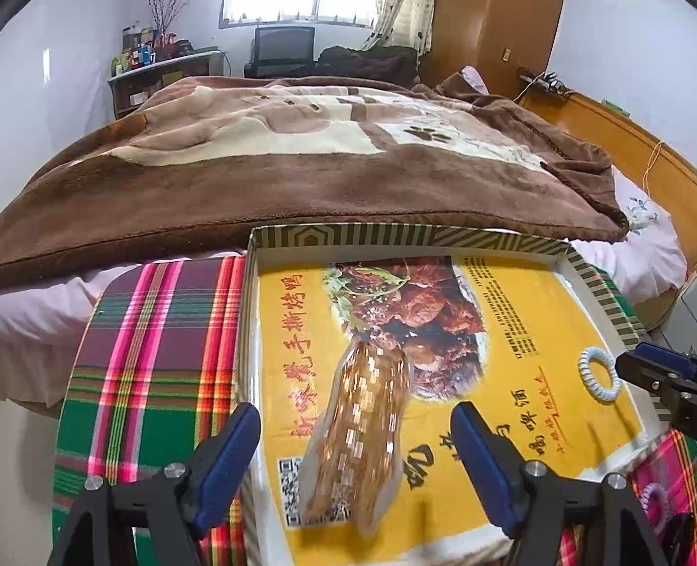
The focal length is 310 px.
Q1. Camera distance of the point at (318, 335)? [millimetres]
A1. 199 millimetres

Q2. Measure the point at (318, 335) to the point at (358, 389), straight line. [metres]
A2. 0.08 metres

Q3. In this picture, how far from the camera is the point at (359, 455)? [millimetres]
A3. 106 millimetres

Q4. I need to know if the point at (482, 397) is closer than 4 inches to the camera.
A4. no

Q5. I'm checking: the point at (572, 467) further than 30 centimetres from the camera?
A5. no

